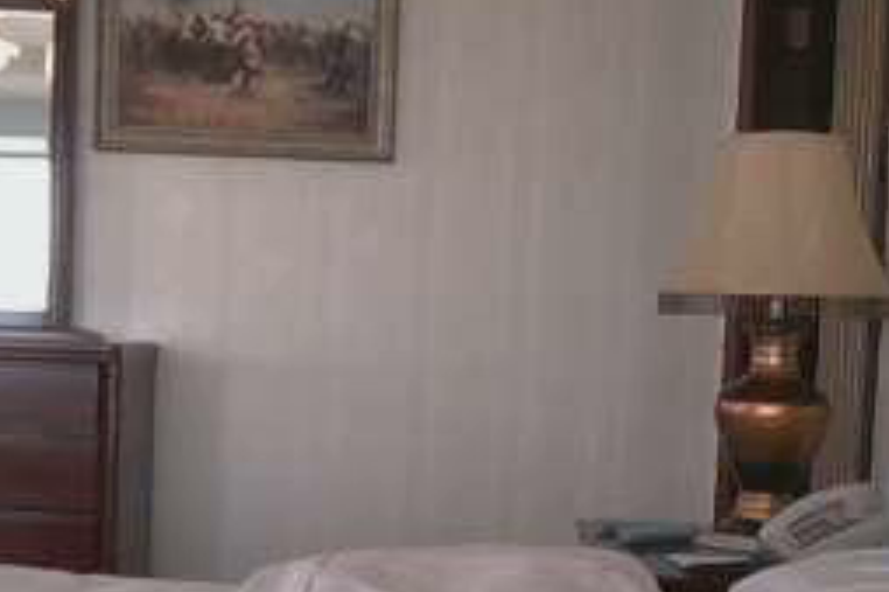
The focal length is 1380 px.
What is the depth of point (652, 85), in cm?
371.4
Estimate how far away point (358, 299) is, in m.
3.709
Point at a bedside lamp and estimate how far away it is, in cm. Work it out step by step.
Position in the image: (782, 239)
Edges: (721, 438), (841, 143)
Span in the image = sqrt((841 - 721)^2 + (438 - 143)^2) = 318 px
Actual span: about 56.7 cm
Depth = focal length * actual span / span in the image = 1380 * 56.7 / 318 = 246.1 cm
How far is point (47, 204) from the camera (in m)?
3.600
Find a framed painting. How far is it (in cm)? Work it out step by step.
Position in the image: (246, 36)
Edges: (98, 35), (392, 47)
Span in the image = sqrt((392 - 98)^2 + (47 - 35)^2) = 294 px
Actual span: about 77.4 cm
Depth = focal length * actual span / span in the image = 1380 * 77.4 / 294 = 363.3 cm
